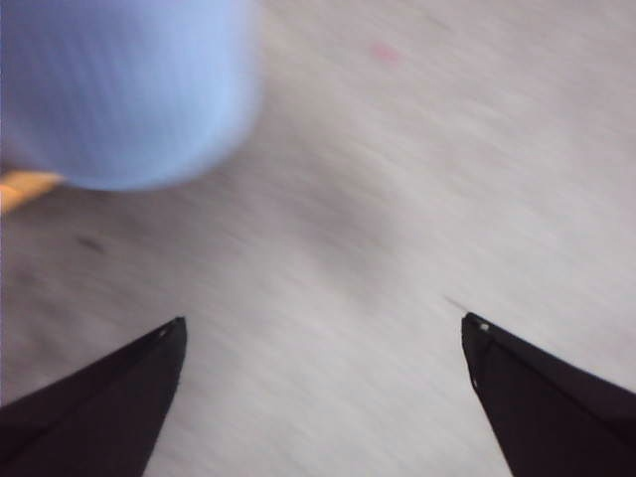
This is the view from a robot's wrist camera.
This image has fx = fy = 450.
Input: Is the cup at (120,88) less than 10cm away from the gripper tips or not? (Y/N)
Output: Y
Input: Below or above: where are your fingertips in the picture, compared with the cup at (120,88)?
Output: below
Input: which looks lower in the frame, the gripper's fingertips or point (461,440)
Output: point (461,440)
